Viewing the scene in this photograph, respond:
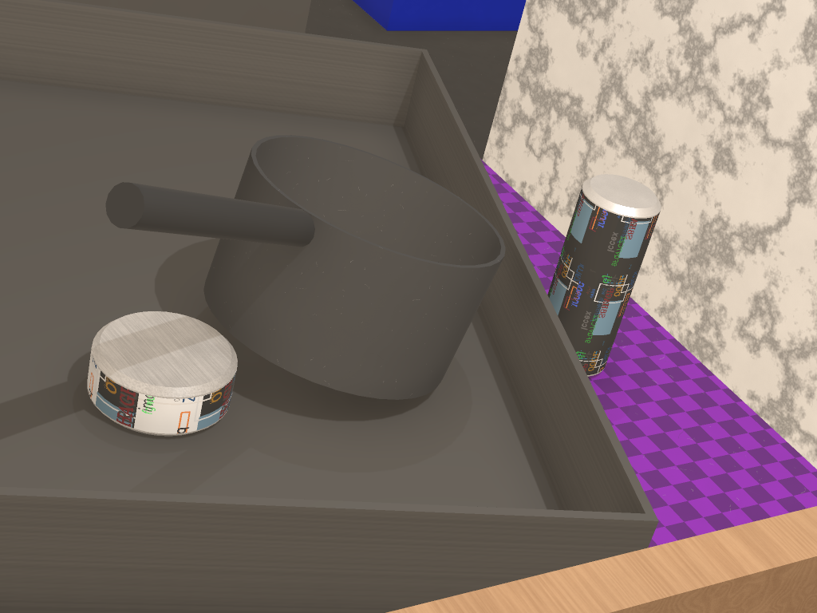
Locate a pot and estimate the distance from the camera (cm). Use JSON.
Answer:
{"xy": [329, 274], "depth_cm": 81.8}

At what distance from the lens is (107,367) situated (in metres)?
0.809

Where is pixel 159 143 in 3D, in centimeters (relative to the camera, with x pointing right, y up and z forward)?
(-19.6, 12.9, 112.7)

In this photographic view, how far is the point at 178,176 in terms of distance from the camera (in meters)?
1.087

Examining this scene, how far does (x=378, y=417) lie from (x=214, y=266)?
0.138 meters

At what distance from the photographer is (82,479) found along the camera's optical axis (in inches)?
30.51

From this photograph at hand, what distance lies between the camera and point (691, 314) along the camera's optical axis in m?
1.315

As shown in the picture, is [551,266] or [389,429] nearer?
[389,429]

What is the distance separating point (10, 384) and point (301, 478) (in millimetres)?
179

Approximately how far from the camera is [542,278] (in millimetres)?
1084

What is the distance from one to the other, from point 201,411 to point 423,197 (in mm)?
236

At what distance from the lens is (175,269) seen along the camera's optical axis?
0.975 meters

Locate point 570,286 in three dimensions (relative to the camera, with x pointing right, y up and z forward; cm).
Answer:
(10.7, 1.3, 94.2)

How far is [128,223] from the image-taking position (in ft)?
2.176

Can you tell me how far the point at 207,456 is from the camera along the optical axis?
0.815m

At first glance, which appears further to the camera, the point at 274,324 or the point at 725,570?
the point at 274,324

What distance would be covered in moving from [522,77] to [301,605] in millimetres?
887
